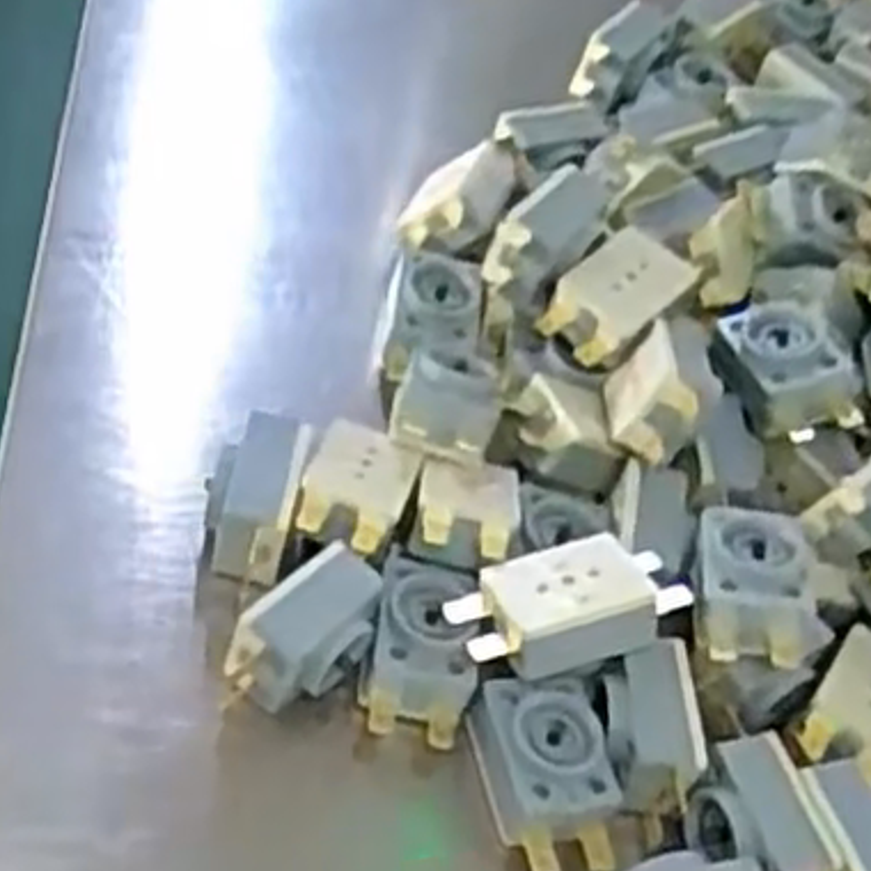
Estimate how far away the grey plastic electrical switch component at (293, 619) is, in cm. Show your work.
Opposite edges: (233, 692), (381, 573)
Real size ~ 4.7 cm
Size in the image = sqrt((381 - 233)**2 + (692 - 573)**2) = 190 px
Focal length ~ 1520 px
Distance = focal length * real size / size in the image = 1520 * 4.7 / 190 = 37.6 cm
